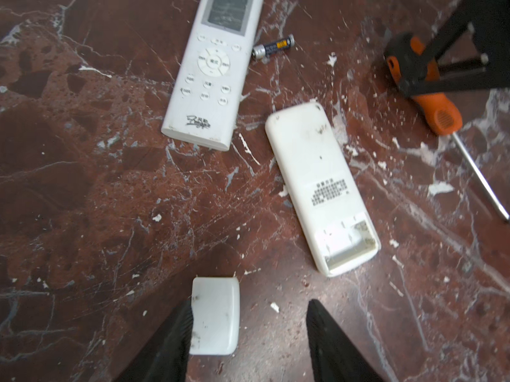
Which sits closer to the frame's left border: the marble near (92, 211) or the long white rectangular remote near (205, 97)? the marble
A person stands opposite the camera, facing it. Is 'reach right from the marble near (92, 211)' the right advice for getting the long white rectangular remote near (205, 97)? no
